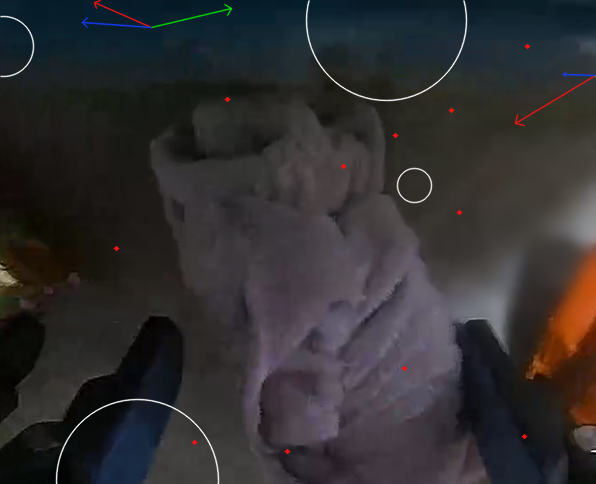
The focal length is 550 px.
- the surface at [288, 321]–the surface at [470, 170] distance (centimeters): 6
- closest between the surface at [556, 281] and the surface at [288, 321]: surface at [288, 321]
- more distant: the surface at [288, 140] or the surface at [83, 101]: surface at [83, 101]
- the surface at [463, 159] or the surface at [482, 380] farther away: surface at [463, 159]
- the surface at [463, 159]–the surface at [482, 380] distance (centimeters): 5
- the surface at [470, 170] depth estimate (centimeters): 12
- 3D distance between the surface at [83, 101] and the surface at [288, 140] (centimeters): 7
